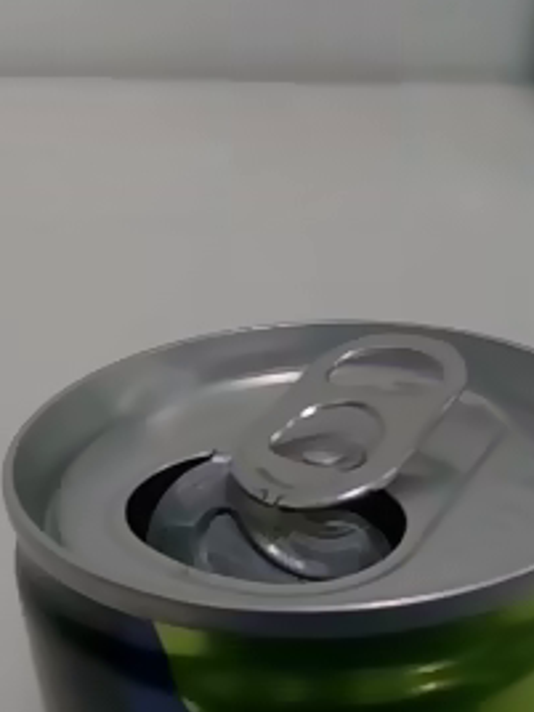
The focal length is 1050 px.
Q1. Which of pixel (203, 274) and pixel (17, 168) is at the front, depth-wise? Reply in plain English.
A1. Pixel (203, 274) is closer.

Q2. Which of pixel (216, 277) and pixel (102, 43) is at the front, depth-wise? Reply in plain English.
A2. Pixel (216, 277) is closer.

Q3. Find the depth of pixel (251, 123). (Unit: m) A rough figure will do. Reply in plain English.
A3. 0.45 meters or so.

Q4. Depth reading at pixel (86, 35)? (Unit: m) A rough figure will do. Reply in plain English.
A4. Close to 0.48 meters.

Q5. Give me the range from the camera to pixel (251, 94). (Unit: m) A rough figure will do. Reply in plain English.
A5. Depth: 0.48 meters.

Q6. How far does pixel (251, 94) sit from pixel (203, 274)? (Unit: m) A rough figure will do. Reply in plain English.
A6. It's about 0.17 meters.

